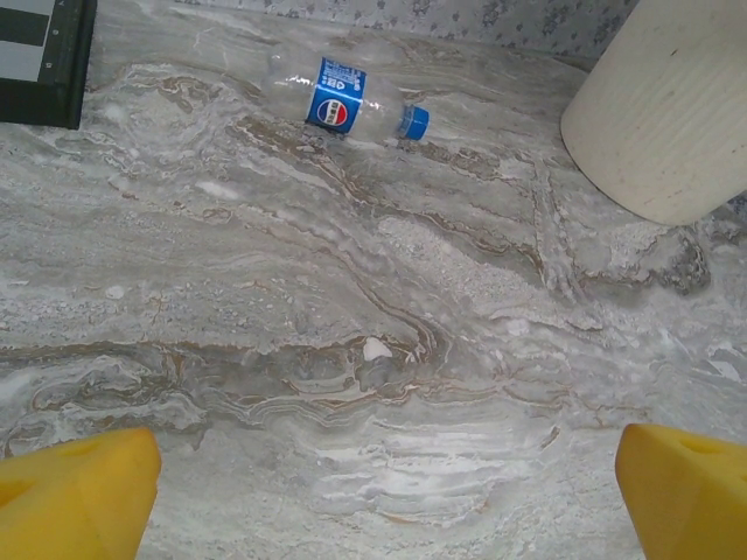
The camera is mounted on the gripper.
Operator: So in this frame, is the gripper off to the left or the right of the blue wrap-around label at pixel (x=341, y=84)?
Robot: right
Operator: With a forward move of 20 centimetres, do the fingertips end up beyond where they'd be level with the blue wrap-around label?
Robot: no
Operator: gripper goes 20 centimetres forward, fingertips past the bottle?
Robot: no
